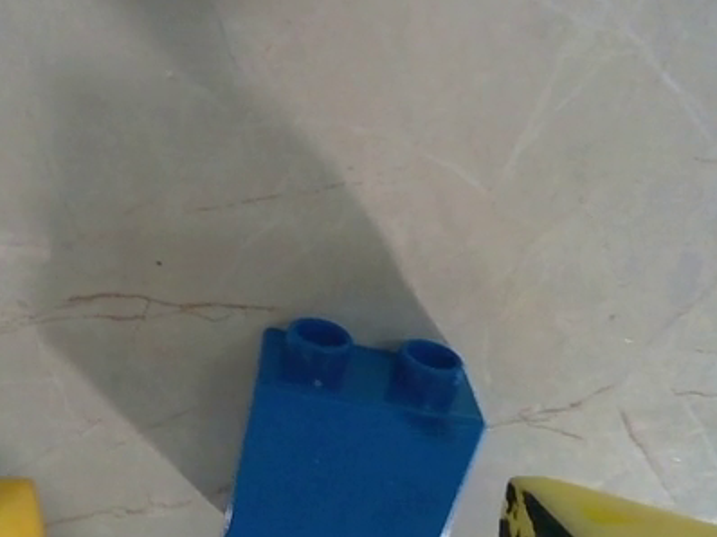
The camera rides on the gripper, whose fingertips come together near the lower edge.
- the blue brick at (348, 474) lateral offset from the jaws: Right 1 centimetre
